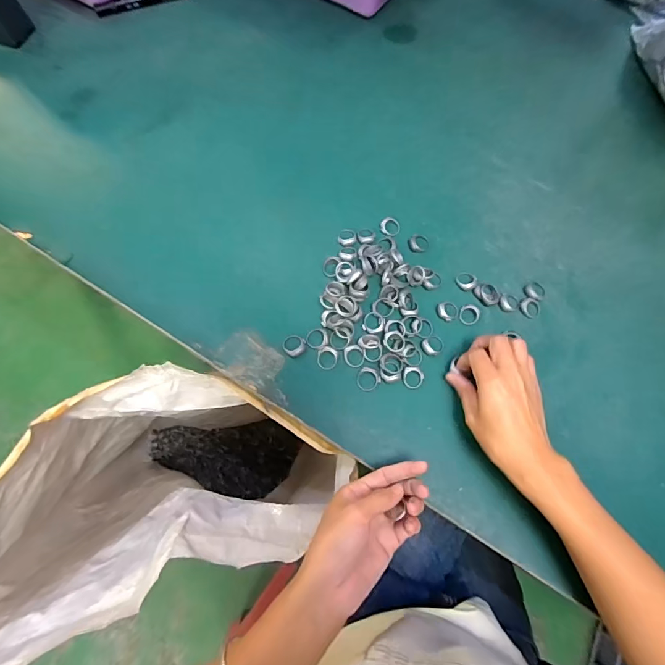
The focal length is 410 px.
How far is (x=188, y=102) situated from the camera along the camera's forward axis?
555mm

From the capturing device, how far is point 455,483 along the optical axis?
0.389 metres

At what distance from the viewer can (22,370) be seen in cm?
119.9

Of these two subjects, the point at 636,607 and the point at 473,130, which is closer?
the point at 636,607

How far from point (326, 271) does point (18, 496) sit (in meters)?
0.440

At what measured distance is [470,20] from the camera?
60.9 centimetres

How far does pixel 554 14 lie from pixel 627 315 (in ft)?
1.673

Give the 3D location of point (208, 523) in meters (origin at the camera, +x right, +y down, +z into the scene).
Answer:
(-0.135, 0.208, 0.452)

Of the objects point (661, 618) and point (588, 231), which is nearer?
point (661, 618)

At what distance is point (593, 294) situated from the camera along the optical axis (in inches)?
17.92

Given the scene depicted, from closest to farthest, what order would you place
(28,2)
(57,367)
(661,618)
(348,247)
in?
1. (661,618)
2. (348,247)
3. (28,2)
4. (57,367)

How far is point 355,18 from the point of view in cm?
62.1

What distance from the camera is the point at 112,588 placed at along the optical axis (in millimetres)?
436

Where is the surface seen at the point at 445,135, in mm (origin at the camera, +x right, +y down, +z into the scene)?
(155, -269, 544)

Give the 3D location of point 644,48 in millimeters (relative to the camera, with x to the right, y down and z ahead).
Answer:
(466, -424, 586)

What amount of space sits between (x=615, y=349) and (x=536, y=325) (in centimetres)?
8.5

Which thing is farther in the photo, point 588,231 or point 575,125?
point 575,125

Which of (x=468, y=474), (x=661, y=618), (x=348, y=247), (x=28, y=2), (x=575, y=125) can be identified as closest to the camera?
(x=661, y=618)

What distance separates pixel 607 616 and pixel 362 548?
0.648 ft

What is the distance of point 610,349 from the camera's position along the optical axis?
16.96 inches

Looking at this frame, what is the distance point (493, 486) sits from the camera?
0.384 metres

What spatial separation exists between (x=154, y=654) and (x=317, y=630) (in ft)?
3.113

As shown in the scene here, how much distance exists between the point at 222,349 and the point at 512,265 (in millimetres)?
347
